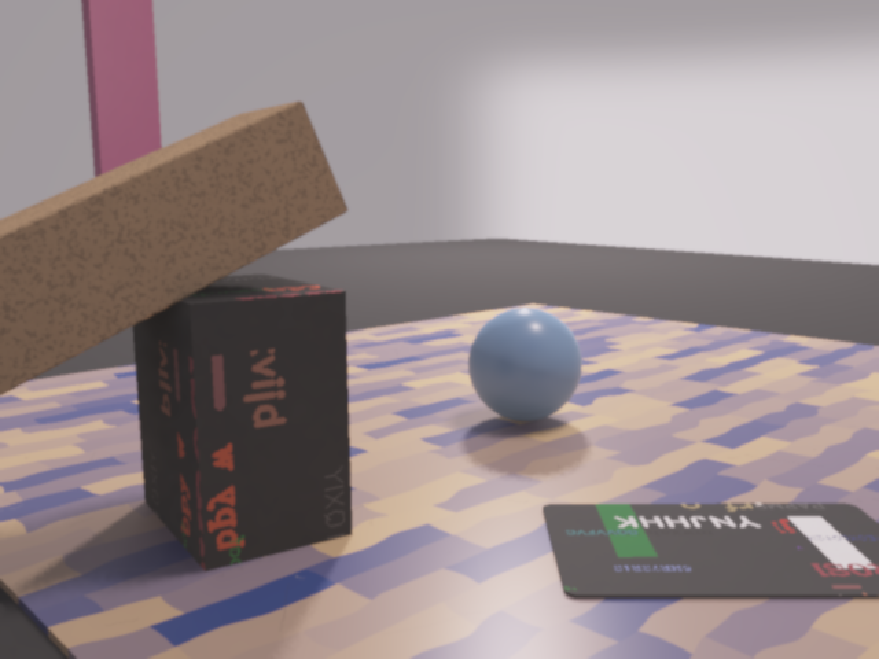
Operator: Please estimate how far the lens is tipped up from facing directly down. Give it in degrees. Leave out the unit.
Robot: 80
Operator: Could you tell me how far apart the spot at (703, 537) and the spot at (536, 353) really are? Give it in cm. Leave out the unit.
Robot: 10
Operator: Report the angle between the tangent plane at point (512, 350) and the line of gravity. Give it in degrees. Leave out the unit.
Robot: 25
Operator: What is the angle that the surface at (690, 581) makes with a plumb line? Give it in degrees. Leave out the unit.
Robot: 90
